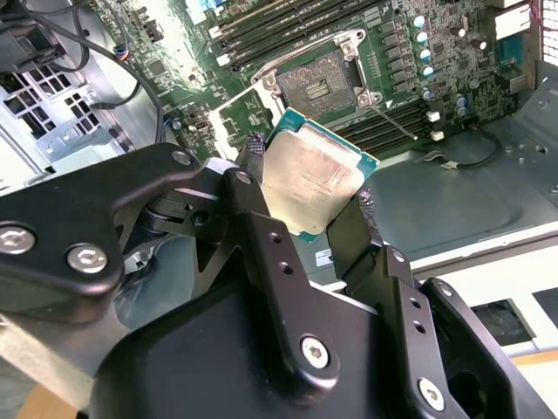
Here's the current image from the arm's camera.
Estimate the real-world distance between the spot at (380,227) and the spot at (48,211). around 9.6 inches
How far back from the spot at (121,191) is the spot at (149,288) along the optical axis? around 10.2 inches
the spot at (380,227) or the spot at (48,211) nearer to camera the spot at (48,211)
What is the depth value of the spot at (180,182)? around 3.8 inches
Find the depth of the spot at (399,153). around 13.4 inches
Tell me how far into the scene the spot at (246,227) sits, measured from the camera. around 3.4 inches
